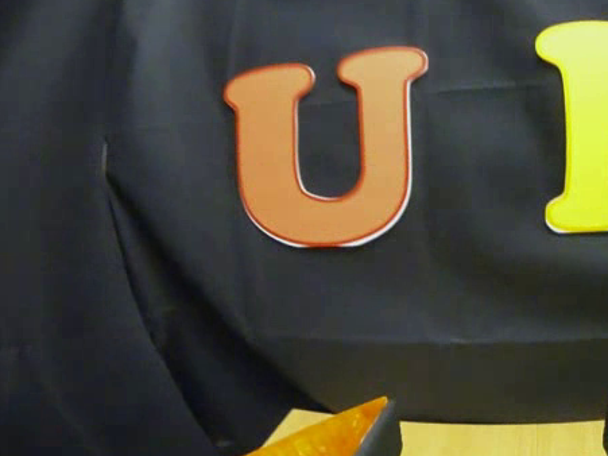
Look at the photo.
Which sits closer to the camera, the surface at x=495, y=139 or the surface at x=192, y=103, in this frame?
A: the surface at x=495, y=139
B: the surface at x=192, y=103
A
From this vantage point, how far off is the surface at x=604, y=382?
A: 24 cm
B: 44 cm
B
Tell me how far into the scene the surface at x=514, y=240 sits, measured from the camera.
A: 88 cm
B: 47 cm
B
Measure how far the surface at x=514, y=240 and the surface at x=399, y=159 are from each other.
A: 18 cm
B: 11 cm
A
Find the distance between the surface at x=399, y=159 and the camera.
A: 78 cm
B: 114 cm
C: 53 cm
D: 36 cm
C
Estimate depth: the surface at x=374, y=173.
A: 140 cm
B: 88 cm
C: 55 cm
C
